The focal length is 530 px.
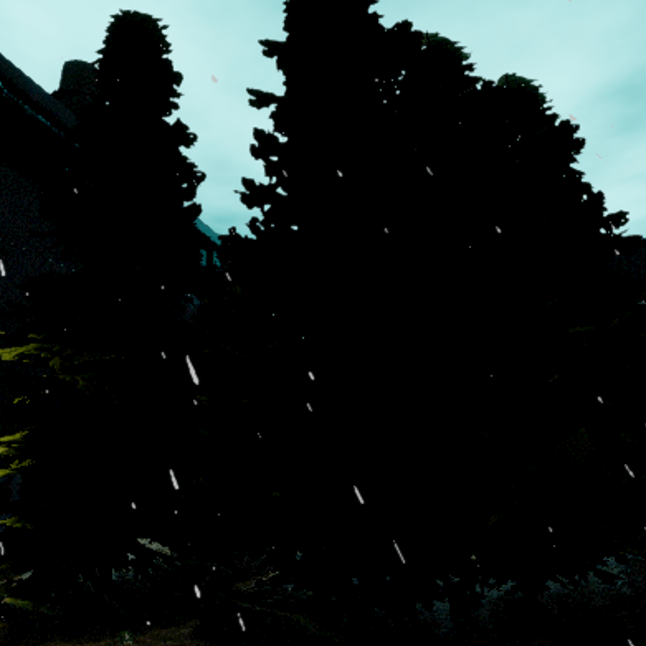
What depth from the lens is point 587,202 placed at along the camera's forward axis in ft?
47.8

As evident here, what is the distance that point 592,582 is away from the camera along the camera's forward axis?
12266 millimetres

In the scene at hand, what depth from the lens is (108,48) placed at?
1426 cm

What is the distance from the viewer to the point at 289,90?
12.4 m

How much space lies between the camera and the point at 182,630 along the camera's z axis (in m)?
10.0

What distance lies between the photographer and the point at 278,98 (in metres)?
12.3
